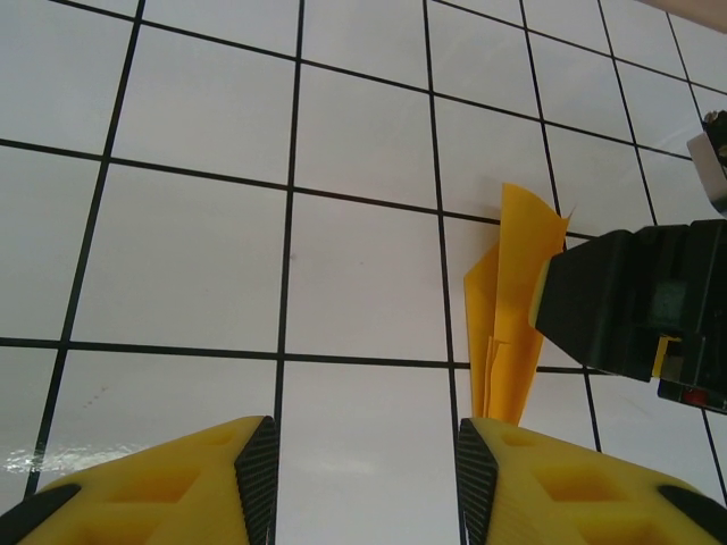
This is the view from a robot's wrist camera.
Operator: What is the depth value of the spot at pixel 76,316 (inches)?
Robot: The depth is 8.2 inches.
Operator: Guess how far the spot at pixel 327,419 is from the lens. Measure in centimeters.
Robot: About 23.1 centimeters.
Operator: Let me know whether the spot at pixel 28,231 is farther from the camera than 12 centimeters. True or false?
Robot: True.
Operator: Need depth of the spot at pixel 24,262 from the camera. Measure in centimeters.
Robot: 21.0 centimeters.
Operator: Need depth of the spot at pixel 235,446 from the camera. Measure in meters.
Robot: Close to 0.076 meters.
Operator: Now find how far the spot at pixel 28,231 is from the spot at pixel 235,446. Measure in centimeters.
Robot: Estimated: 20.3 centimeters.
